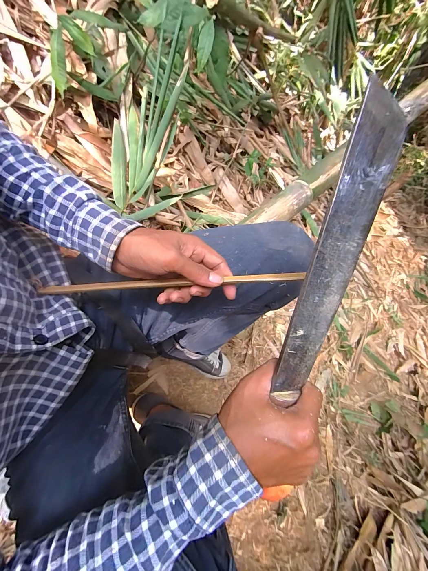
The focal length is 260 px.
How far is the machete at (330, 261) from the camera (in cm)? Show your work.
Endpoints: (391, 94), (288, 404)
Real span ~ 28.7 cm
Apparent span = sqrt((391 - 288)**2 + (404 - 94)**2) = 327 px
Distance from the camera = focal length * real span / apparent span = 260 * 28.7 / 327 = 22.8 cm
